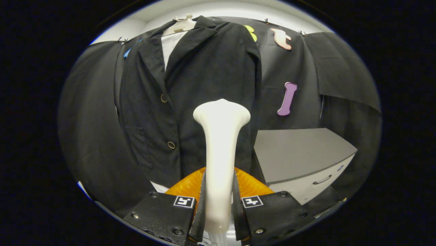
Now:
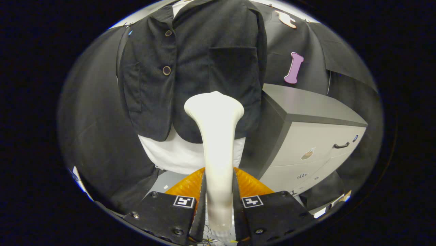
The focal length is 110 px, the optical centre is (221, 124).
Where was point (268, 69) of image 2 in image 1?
[262, 104]
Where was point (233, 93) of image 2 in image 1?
hidden
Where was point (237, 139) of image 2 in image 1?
hidden
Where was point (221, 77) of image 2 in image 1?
hidden
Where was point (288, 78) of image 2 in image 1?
[281, 110]
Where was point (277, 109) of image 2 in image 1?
[263, 174]
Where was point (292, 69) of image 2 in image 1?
[286, 100]
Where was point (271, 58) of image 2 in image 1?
[265, 93]
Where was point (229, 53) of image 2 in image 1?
hidden
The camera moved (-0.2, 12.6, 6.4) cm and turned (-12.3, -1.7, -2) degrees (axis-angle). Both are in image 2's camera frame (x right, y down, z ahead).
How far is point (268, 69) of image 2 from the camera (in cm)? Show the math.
Match in image 1: (262, 104)
Lens distortion: too large to triangulate
Estimated depth ≈ 58.9 cm
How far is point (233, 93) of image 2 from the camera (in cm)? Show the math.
Match in image 1: hidden, so can't triangulate
Estimated depth ≈ 21.8 cm
